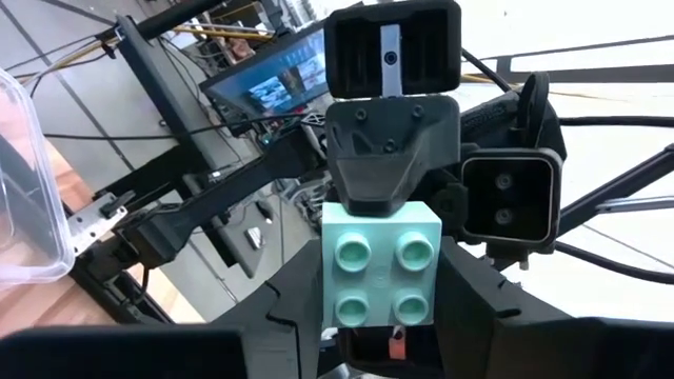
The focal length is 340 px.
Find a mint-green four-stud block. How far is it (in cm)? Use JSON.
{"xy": [380, 262], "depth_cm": 9.0}
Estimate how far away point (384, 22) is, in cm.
15.5
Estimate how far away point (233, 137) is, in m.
1.220
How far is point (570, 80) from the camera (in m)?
1.485
